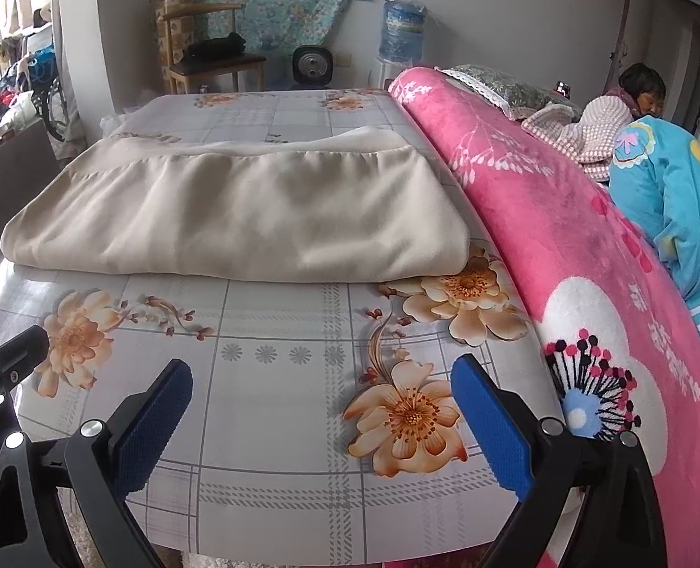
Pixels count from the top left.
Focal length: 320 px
In this image, the depth of the spot at pixel (410, 422) is roughly 7.8 in.
The spot at pixel (220, 220) sits 10.2 in from the camera.
When the spot at pixel (410, 344) and the spot at pixel (364, 195) are compared by camera distance, the farther is the spot at pixel (364, 195).
In this image, the depth of the spot at pixel (406, 435) is roughly 7.6 in.
Between the spot at pixel (546, 104) and the spot at pixel (361, 203), the one more in the foreground is the spot at pixel (361, 203).
Between the spot at pixel (220, 220) and the spot at pixel (406, 435), the distance is 8.8 in.
